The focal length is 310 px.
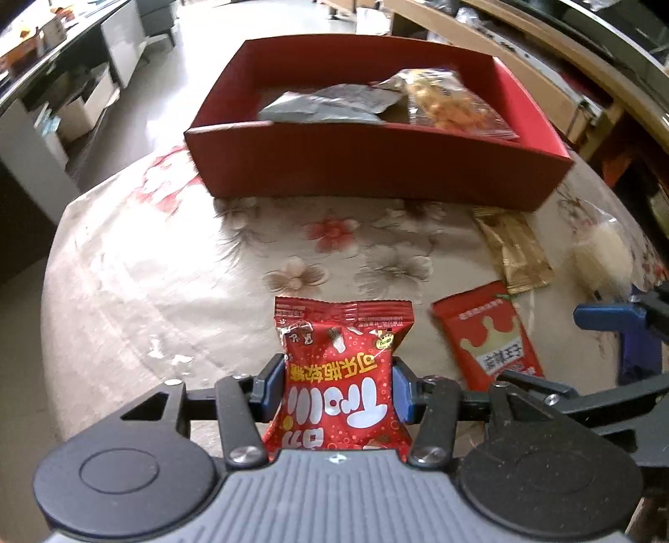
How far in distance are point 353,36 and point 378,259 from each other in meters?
0.239

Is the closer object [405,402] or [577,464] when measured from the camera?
[577,464]

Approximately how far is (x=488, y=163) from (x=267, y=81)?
9.74 inches

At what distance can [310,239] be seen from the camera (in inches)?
8.26

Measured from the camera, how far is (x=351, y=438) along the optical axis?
0.397ft

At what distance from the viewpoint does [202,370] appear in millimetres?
171

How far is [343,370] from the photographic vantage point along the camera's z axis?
0.137 meters

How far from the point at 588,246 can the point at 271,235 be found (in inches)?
9.23

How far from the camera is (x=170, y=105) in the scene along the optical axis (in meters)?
0.746

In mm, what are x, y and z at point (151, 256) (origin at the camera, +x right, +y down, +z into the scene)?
(-137, -25, 201)

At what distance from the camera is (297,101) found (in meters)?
0.158

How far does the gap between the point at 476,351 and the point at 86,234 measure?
321 mm

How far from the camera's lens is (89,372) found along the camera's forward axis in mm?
163

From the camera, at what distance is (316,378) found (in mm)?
137

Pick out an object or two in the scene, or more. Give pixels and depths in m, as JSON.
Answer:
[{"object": "red gummy packet", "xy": [341, 371], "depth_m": 0.137}, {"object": "red box", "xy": [376, 176], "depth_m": 0.204}, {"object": "silver packet", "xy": [330, 102], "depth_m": 0.162}]

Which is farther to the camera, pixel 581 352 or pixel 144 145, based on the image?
pixel 144 145

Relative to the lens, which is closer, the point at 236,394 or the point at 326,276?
the point at 236,394

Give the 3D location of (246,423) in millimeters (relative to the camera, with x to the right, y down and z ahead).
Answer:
(-24, 35, 74)
